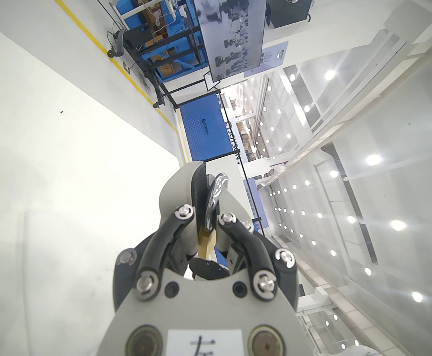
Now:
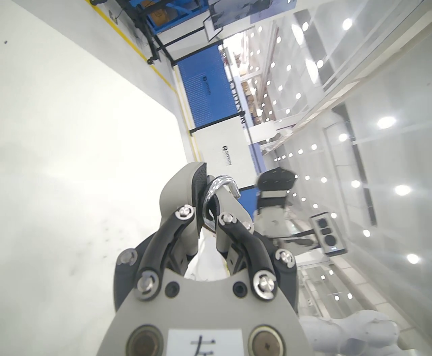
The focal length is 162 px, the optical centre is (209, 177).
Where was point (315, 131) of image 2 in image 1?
[306, 168]
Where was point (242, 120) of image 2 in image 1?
[237, 157]
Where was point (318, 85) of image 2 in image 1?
[306, 126]
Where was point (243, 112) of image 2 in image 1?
[238, 150]
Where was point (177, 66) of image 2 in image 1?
[178, 109]
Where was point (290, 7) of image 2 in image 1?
[278, 64]
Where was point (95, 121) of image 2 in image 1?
[114, 168]
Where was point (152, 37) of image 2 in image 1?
[158, 85]
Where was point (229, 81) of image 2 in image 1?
[225, 121]
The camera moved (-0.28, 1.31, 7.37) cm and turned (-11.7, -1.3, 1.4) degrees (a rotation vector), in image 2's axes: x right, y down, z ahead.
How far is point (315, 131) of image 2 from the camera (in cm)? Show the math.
Match in image 1: (306, 168)
Lens distortion: small
Without the rotation = (306, 168) rotated by (11.7, 1.3, -1.4) degrees = (314, 131)
Parallax in x = 314 − 315 = -1 px, too small to triangulate
Depth by eye ≈ 769.8 cm
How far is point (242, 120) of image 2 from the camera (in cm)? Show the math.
Match in image 1: (237, 157)
Lens distortion: small
Without the rotation = (237, 157) rotated by (11.7, 1.3, -1.4) degrees = (241, 121)
Parallax in x = 241 − 242 = -1 px, too small to triangulate
Depth by eye ≈ 303.4 cm
